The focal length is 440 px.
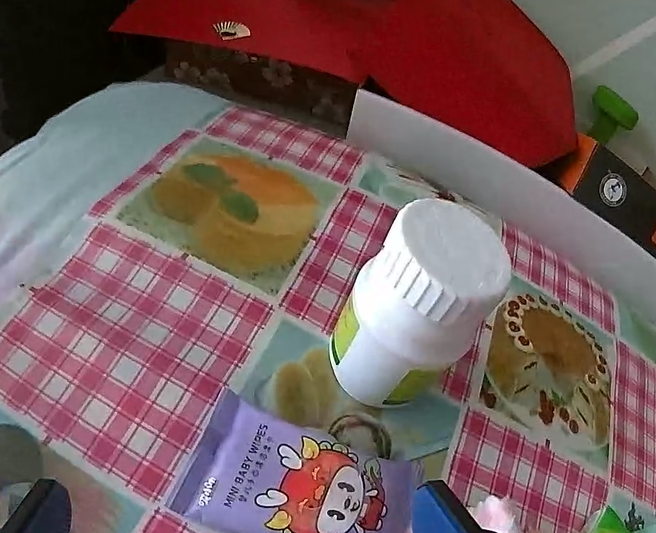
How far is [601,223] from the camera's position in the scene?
0.36 metres

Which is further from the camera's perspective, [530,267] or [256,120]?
[256,120]

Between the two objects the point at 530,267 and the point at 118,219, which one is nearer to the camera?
the point at 118,219

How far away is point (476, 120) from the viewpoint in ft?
1.21

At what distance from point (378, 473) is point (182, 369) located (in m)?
0.11

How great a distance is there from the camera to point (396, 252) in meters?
0.16

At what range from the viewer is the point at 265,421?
187 mm

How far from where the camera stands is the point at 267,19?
42.9 cm

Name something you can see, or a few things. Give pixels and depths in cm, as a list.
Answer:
- white board (515, 213): 39.0 cm
- white bottle (421, 314): 16.1 cm

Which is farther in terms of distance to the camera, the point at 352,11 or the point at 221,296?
the point at 352,11

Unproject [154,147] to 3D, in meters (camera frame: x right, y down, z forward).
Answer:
(-0.125, -0.095, 0.311)

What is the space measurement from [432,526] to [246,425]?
112mm

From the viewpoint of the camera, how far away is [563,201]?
365mm

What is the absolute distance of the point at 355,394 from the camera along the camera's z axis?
0.698ft

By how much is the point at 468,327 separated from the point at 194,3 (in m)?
0.47

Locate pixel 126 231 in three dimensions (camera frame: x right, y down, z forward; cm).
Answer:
(-12.1, -2.5, 25.1)

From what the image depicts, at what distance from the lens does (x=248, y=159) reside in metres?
0.32

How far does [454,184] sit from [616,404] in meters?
0.23
